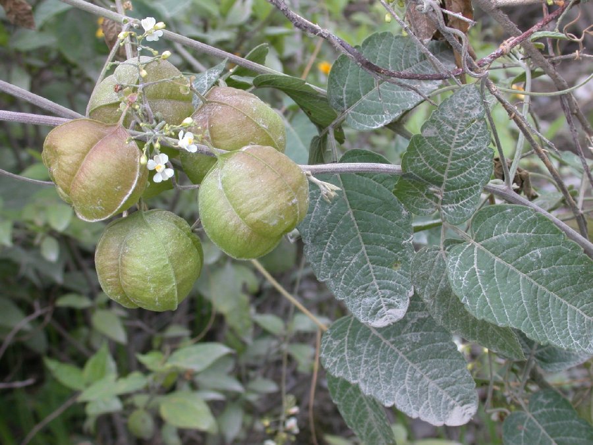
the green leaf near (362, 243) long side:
6 cm
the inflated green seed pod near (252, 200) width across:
3 cm
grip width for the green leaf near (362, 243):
4 cm
